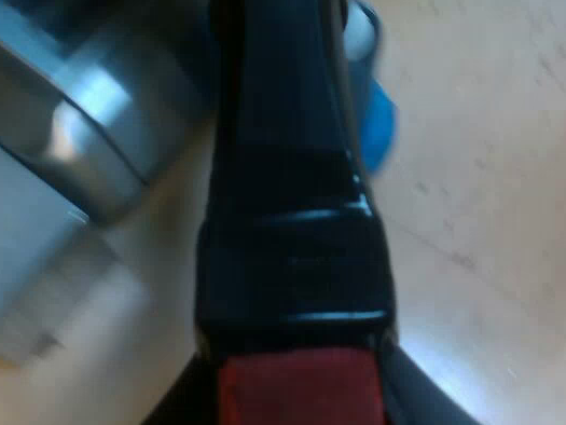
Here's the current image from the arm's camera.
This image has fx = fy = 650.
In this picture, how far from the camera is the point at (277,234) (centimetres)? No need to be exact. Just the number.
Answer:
9
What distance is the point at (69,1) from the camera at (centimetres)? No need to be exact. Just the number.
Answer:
22
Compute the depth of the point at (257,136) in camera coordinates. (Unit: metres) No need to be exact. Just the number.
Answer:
0.10
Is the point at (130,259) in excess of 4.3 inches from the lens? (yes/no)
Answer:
yes
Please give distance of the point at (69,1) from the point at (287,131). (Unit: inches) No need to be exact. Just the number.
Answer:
6
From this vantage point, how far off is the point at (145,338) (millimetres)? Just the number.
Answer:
237
